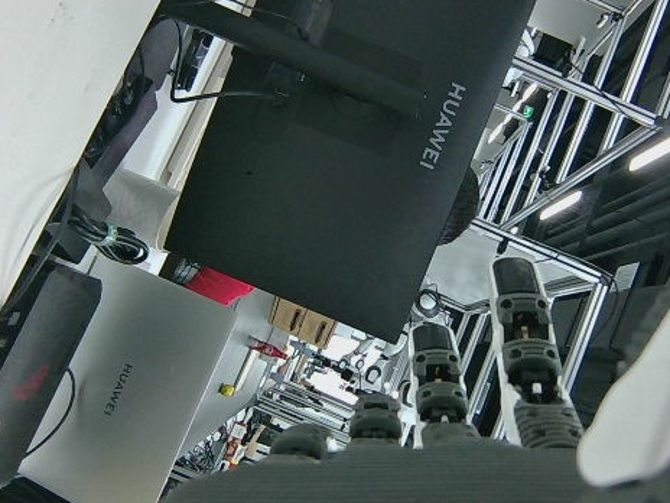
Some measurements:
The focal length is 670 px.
Find the distance between point (163, 70) and the camera. I need it in centimeters.
=> It's about 85.3 centimeters away.
Between point (532, 428) and point (311, 15), which is nearer the lens?
=> Point (532, 428) is nearer the lens.
depth of point (406, 260)
I need it in centimeters.
=> Looks like 80.0 centimeters.
Need the closer of point (191, 122) and point (537, 297) to the camera.
=> Point (537, 297) is nearer the lens.
So how far away from us is point (61, 149) in this picture? I need it in centimeters.
=> It's roughly 56.8 centimeters from the lens.
need distance point (532, 428) to point (406, 260)
I need it in centimeters.
=> Estimated: 62.8 centimeters.
how far away is point (163, 70) from point (311, 15)
I need it in centimeters.
=> Approximately 19.9 centimeters.
